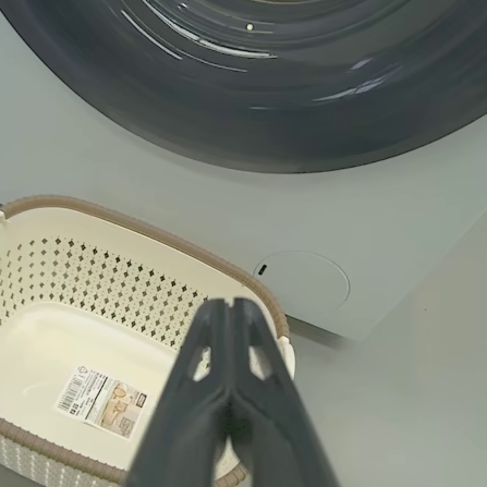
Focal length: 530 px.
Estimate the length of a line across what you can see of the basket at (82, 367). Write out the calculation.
Actual size ≈ 24.0 cm
Edge pixels: (28, 477), (152, 228)
Apparent size = √((152 − 28)² + (477 − 228)²) = 278 px
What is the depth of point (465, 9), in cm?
36.3
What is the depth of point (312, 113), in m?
0.424
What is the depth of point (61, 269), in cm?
56.6
